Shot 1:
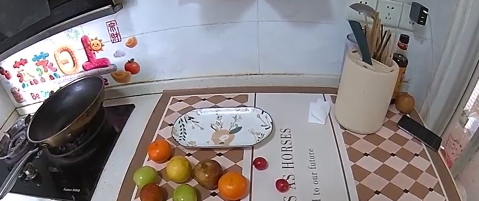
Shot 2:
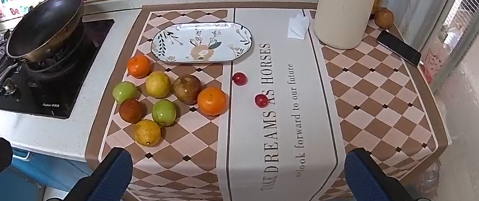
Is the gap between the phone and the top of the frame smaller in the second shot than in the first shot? yes
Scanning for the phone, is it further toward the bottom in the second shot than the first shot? no
